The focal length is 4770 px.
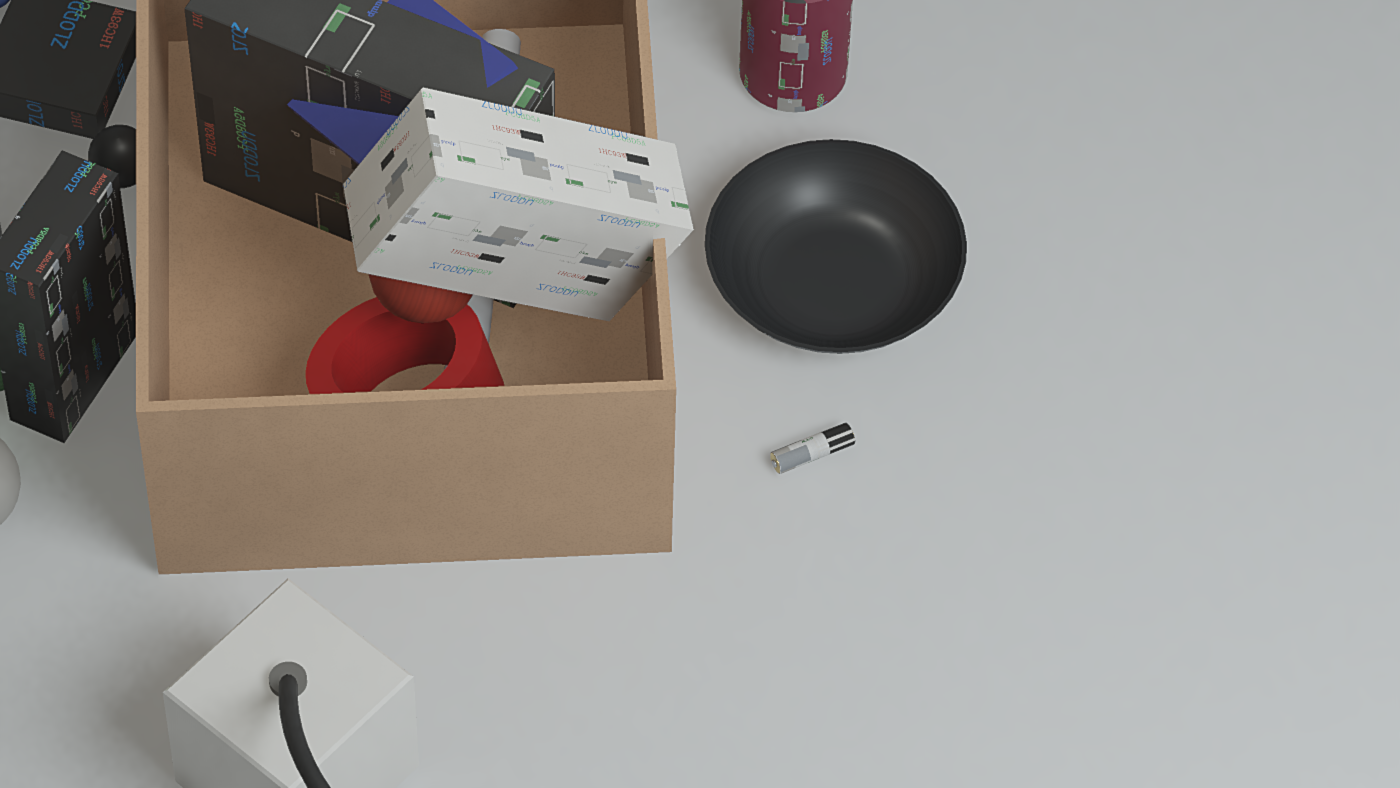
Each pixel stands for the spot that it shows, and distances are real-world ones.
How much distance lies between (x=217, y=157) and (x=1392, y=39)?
0.747 m

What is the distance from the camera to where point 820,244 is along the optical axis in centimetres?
292.2

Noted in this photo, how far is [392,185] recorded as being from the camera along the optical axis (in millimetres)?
2672

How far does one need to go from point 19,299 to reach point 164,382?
0.122 metres

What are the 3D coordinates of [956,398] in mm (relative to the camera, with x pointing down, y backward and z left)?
(3, -2865, -154)

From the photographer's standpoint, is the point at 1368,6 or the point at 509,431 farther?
the point at 1368,6

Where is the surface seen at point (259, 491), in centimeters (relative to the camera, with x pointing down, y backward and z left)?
(5.6, -271.8, 25.1)

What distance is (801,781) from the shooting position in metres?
2.715

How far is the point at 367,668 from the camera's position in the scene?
2.631 meters

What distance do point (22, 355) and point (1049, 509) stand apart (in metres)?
0.609

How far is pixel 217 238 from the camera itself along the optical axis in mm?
2917

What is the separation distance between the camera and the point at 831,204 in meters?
2.934

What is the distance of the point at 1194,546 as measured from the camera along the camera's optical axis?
2.809 m

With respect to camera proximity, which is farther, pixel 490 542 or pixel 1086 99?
pixel 1086 99

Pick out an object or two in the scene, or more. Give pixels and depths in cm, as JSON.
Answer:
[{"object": "bowl", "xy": [835, 246], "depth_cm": 292.2}, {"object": "battery", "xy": [812, 448], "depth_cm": 282.7}]

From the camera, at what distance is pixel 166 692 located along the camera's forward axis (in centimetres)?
262.1

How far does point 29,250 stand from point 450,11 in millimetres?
393
